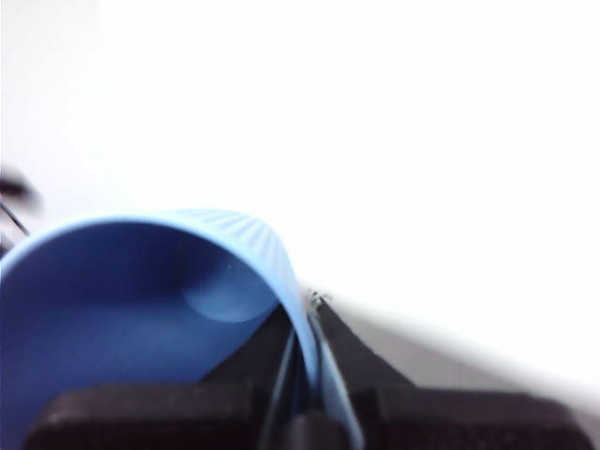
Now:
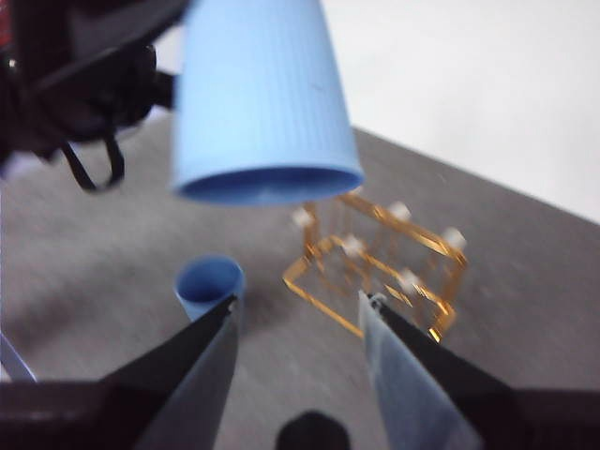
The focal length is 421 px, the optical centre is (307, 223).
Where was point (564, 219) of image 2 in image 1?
out of view
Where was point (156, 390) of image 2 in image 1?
on the gripper
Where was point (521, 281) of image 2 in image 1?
out of view
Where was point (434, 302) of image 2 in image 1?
out of view
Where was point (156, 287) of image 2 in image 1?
out of view
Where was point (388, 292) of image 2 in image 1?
out of view
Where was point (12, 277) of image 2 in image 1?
out of view
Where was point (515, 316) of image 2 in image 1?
out of view
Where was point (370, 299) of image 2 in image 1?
on the gripper
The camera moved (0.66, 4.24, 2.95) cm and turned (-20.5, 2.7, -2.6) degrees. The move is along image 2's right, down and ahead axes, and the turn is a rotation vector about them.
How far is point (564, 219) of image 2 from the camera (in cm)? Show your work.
Match in image 1: out of view, so can't triangulate
Depth by eye ≈ 75.5 cm
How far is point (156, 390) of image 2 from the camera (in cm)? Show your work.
Match in image 1: it moves with the camera, so can't triangulate
Depth by eye ≈ 7.4 cm
